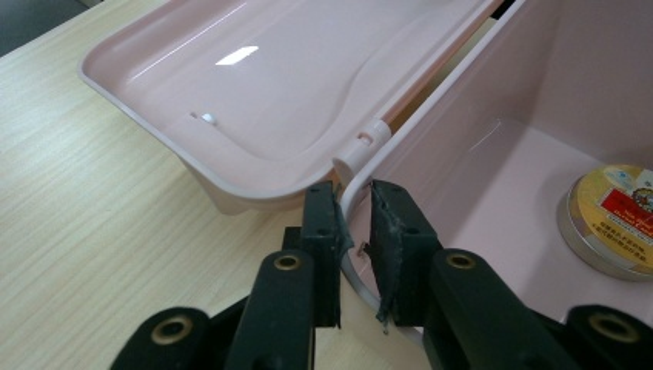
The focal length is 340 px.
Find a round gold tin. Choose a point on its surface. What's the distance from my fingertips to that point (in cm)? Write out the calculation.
Where the fingertips would meet: at (355, 207), depth: about 11.4 cm
Round gold tin: at (616, 216), depth: about 21.2 cm
Forward = object depth - fingertip depth = 21.2 - 11.4 = 9.8 cm
Right of the fingertips: about 17.6 cm
Down from the fingertips: about 1.3 cm
Total distance = sqrt(forward^2 + right^2 + down^2) = sqrt(9.8^2 + 17.6^2 + 1.3^2) = 20.2 cm
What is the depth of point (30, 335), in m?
0.205
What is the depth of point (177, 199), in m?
0.247
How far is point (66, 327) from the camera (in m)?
0.206
